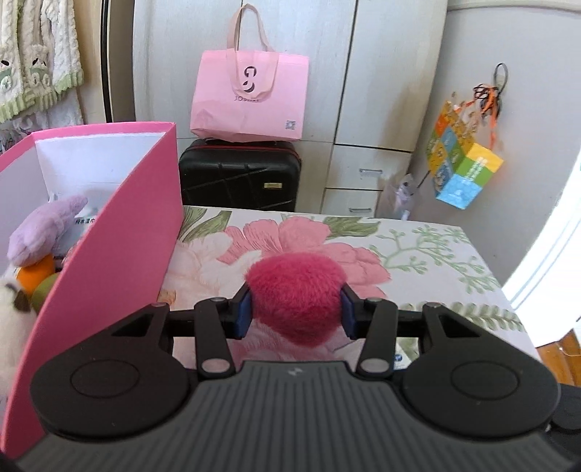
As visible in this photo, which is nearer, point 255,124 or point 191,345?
point 191,345

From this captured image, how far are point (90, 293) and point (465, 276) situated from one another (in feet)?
1.127

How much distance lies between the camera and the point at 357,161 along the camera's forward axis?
3.271 ft

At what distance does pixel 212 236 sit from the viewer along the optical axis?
0.269 metres

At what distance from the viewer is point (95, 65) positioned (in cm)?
68.0

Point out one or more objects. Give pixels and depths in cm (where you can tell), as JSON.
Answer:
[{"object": "lilac plush", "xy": [44, 232]}, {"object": "box", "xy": [108, 260], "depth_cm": 12.0}, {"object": "pompom", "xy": [296, 295], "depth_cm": 12.7}]

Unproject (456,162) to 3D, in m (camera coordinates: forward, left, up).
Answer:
(0.580, -0.413, 0.157)

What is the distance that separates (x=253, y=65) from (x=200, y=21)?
0.240 m

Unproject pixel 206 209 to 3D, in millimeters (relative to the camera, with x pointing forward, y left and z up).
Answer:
(302, 100, 17)

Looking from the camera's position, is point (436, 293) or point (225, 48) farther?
point (225, 48)

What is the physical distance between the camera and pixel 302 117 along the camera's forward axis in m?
0.706

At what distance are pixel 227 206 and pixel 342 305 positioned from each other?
67.1 cm

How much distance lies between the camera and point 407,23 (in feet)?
2.188

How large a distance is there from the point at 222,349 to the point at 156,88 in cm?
90.7

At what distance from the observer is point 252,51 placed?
0.651 m

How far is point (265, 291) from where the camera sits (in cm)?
13.1

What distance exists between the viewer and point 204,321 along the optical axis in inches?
3.35

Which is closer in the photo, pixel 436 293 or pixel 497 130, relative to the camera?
pixel 436 293
